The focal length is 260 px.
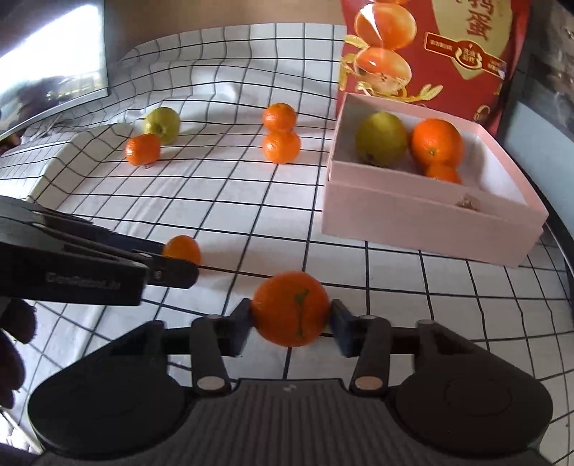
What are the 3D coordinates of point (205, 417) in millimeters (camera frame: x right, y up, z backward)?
(-18, -37, -45)

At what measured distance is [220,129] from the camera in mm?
372

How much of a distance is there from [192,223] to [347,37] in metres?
0.332

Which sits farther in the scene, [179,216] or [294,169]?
[294,169]

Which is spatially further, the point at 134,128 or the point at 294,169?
the point at 134,128

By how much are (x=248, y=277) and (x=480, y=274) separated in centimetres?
19.3

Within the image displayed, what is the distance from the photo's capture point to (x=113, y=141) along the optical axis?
35.7 centimetres

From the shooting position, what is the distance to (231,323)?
96 millimetres

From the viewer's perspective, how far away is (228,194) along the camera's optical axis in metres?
0.256

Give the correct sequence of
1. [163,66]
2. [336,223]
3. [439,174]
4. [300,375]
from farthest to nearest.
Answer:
[163,66], [439,174], [336,223], [300,375]

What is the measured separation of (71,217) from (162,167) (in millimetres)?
178

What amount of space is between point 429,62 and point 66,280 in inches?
15.41

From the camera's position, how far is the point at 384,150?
0.263 meters

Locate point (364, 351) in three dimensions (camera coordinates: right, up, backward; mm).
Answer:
(22, -32, -71)

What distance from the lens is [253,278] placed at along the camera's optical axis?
7.39 inches

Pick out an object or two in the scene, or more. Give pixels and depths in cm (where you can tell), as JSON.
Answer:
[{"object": "green fruit", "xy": [381, 138], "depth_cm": 25.9}, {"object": "monitor", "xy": [51, 60]}, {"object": "small orange", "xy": [442, 173], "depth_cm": 22.9}]

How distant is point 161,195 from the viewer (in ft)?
0.848

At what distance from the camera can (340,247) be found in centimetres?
20.8
